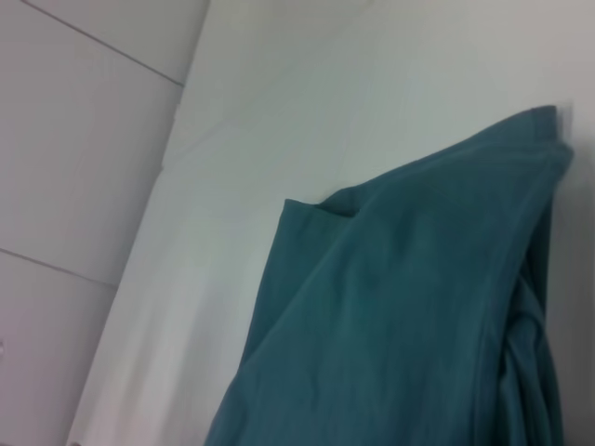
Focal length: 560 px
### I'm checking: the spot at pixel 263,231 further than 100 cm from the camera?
No

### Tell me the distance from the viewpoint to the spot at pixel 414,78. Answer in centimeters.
Approximately 42.2 cm.

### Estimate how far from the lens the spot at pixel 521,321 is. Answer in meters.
Maybe 0.221 m.

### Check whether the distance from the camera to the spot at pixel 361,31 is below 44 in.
Yes

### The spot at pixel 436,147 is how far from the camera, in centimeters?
Around 37.0 cm.

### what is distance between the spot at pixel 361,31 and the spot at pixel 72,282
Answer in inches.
I'd say 25.8 in.

